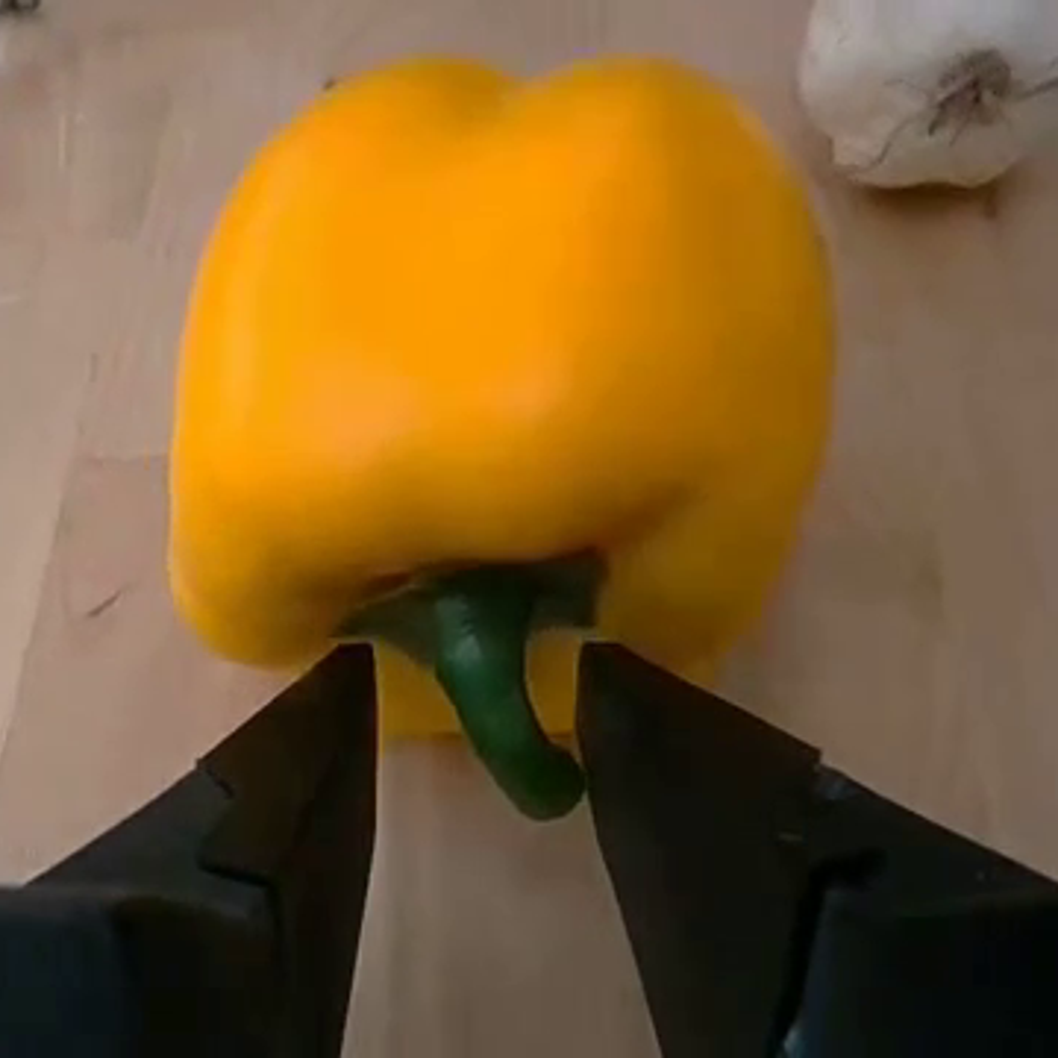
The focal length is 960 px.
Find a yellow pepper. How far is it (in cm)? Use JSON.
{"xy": [506, 371], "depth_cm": 8.1}
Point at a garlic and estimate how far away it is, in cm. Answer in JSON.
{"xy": [936, 77], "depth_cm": 15.4}
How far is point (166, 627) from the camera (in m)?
0.15
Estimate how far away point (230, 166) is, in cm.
19.6
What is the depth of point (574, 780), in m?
0.10
